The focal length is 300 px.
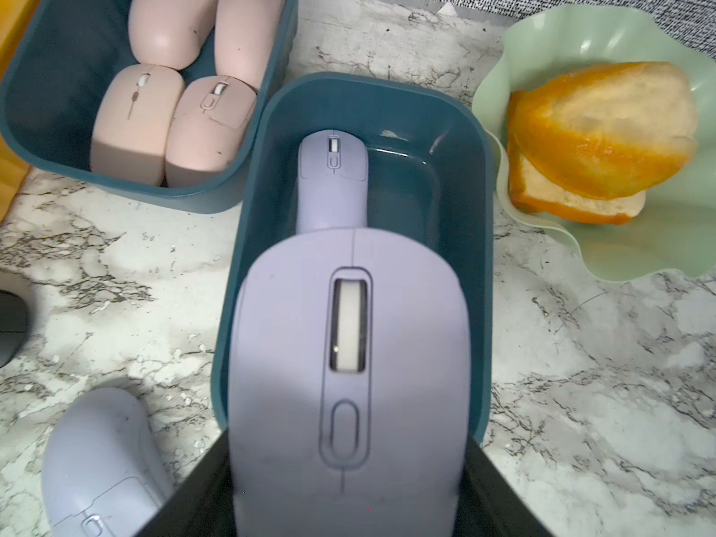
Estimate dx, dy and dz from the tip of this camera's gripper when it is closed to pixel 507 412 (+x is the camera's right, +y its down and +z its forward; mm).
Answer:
(122, 59, 151)

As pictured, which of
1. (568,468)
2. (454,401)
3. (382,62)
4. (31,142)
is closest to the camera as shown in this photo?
(454,401)

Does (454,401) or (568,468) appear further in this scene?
(568,468)

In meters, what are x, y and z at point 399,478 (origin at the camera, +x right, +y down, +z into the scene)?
(0.009, 0.045, 0.070)

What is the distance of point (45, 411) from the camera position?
20.9 centimetres

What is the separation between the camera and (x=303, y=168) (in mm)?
232

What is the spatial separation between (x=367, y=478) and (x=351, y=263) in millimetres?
46

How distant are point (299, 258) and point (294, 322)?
0.050 feet

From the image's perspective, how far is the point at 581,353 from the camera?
26.5 cm

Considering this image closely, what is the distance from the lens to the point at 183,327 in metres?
0.231

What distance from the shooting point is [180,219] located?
0.813 feet

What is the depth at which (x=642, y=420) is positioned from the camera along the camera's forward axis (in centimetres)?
26.0

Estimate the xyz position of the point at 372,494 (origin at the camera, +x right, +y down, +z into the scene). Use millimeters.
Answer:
(3, 48, 69)

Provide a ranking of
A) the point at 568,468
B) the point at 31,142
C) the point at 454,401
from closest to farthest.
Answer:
the point at 454,401 < the point at 31,142 < the point at 568,468

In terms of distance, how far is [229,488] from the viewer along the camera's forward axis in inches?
2.84

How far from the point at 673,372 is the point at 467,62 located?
1.091ft

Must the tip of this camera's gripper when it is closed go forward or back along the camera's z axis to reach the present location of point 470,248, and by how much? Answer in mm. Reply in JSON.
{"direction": "forward", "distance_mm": 120}

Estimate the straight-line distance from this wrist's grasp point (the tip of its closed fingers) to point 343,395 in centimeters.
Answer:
3.4

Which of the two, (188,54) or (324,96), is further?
(188,54)

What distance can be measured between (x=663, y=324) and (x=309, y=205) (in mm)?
329

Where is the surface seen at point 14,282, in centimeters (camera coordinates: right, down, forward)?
(-26.3, 1.0, 22.2)

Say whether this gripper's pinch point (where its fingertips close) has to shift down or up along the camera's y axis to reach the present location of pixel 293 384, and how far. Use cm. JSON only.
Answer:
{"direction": "up", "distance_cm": 2.4}

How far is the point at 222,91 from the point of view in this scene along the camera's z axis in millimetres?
237

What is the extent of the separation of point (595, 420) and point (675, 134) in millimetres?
210

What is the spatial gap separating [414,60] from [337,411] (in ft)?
1.120

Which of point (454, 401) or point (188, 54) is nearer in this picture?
point (454, 401)

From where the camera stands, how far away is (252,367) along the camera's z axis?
0.072 metres
